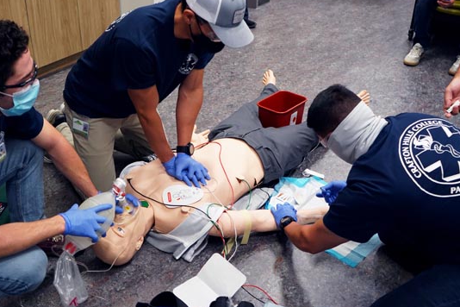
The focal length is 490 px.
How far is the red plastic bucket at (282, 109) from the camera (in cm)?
240.2
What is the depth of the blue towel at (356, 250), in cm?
182.4
